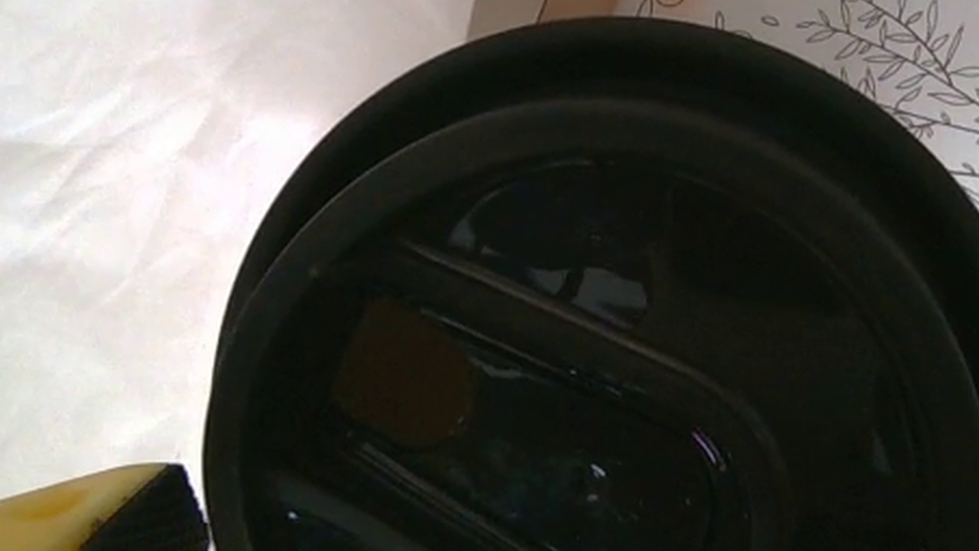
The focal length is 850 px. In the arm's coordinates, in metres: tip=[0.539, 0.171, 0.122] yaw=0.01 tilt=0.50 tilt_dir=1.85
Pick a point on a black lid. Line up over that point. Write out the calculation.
Black lid: pixel (621, 394)
Going straight down, the gripper lands at: (615, 498)
Error right in the image ≈ 0.003 m
Error up in the image ≈ 0.016 m
Image right, in the arm's axes = (cos(yaw), sin(yaw)) = (cos(0.01), sin(0.01)) = (1.000, 0.010)
Image up, in the arm's axes = (-sin(yaw), cos(yaw)) = (-0.010, 1.000)
Move = error right * image right + error up * image up = 0.003 * (1.000, 0.010) + 0.016 * (-0.010, 1.000) = (0.003, 0.016) m
Target = tip + move = (0.539, 0.171) + (0.003, 0.016) = (0.542, 0.187) m
Length of the move = sqrt(0.003^2 + 0.016^2) = 0.016 m
Lined up before moving (within 0.02 m)? 0.016 < 0.02, so yes
